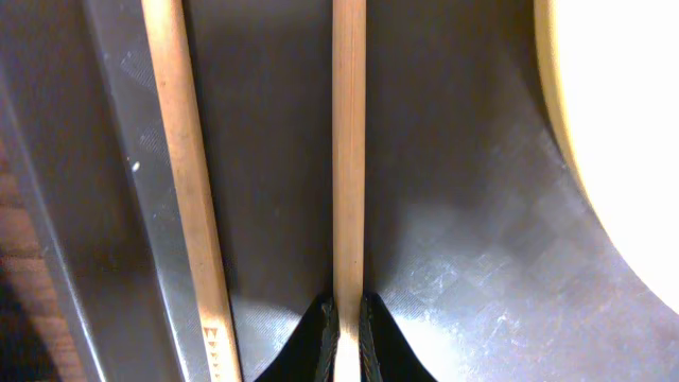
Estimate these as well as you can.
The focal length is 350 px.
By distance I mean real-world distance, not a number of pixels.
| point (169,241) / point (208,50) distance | 4.7 cm |
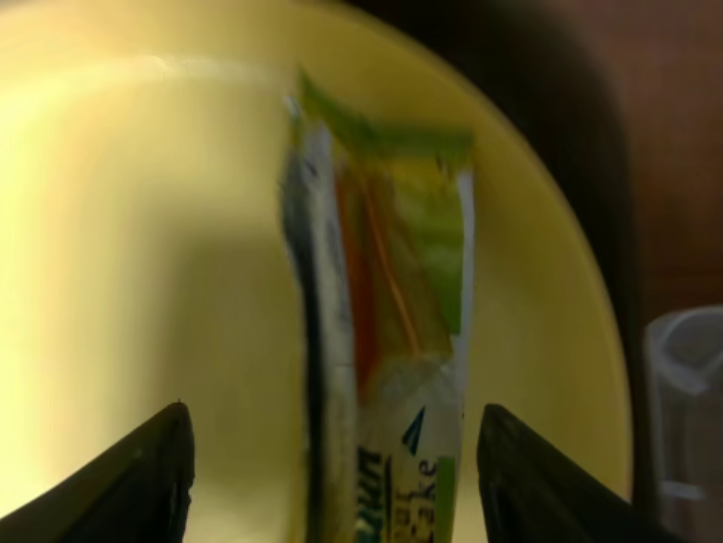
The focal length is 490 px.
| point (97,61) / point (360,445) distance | 10.4 cm |
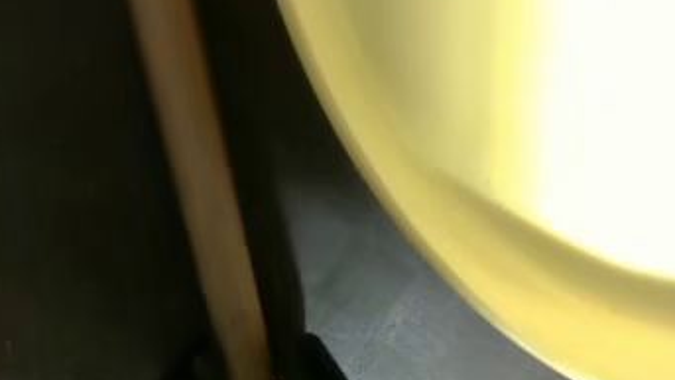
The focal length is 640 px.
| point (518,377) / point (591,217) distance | 2.9 cm |
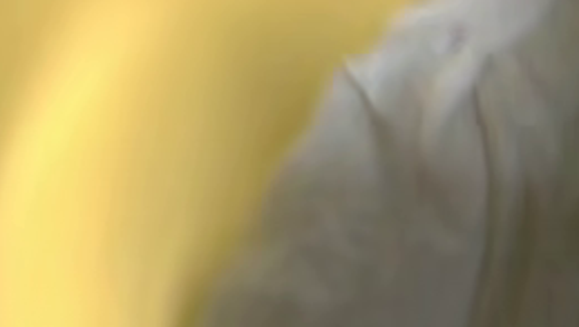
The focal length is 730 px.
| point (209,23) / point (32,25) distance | 2.9 cm |
